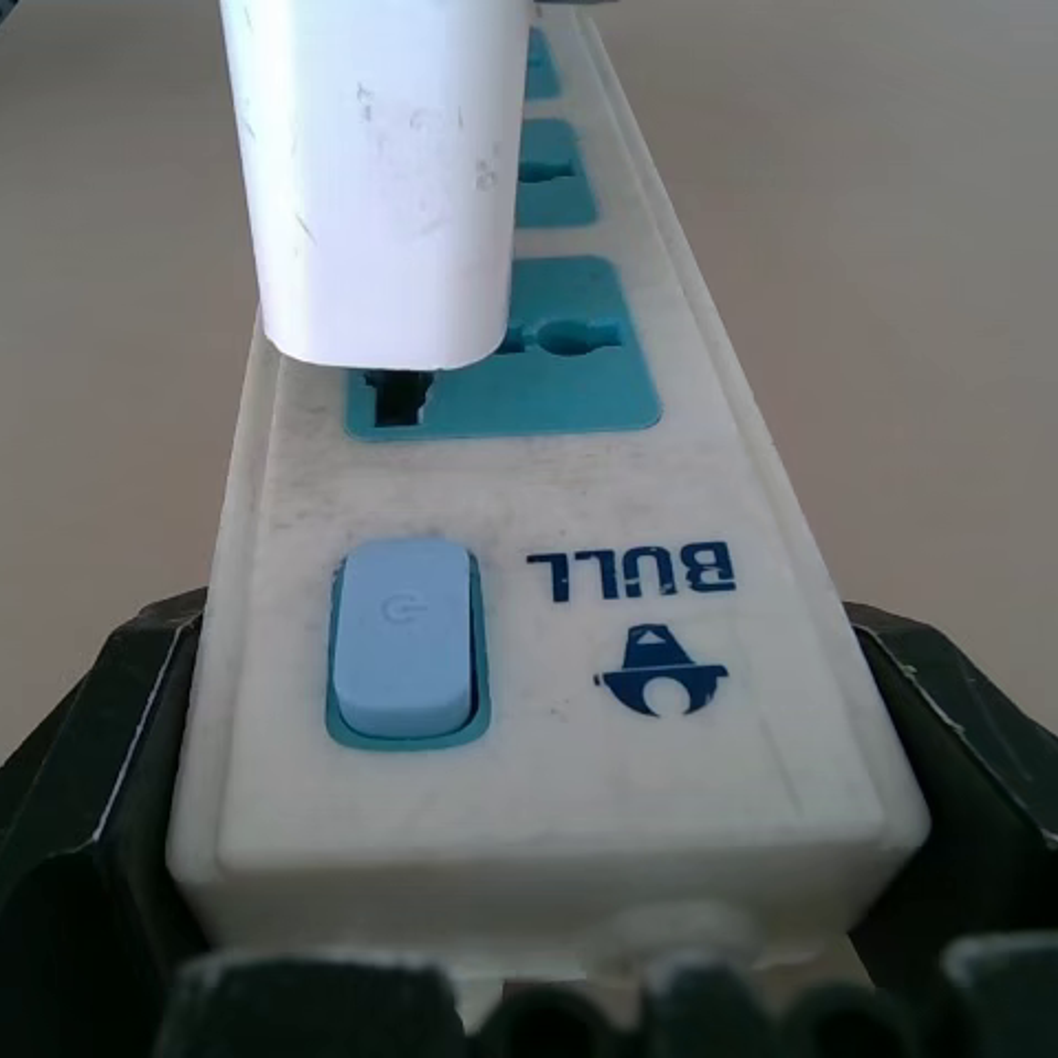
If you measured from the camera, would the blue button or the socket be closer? I'd say the blue button.
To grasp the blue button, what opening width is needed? I'd say 12 mm.
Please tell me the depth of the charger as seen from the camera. Somewhere near 67 mm.
